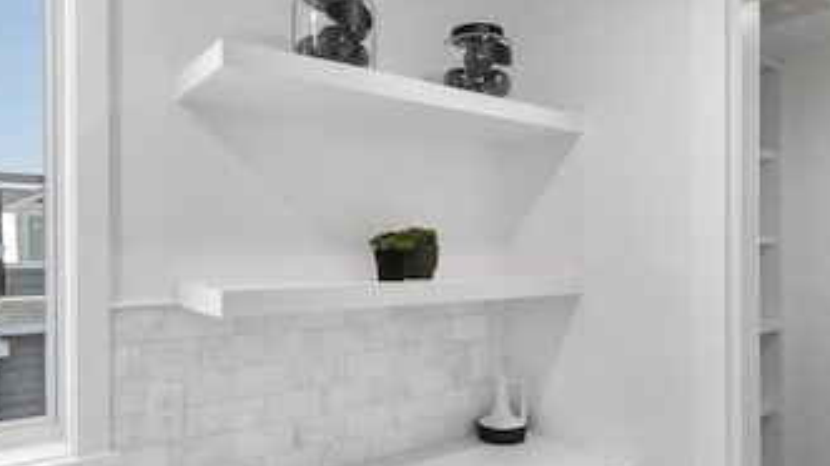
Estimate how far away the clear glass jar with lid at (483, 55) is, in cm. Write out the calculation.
Edge pixels: (478, 21), (478, 93)
True size: about 20.2 cm
Size in pixels = 93 - 21 = 72 px
Focal length: about 660 px
Depth = focal length * true size / size in pixels = 660 * 20.2 / 72 = 185.2 cm
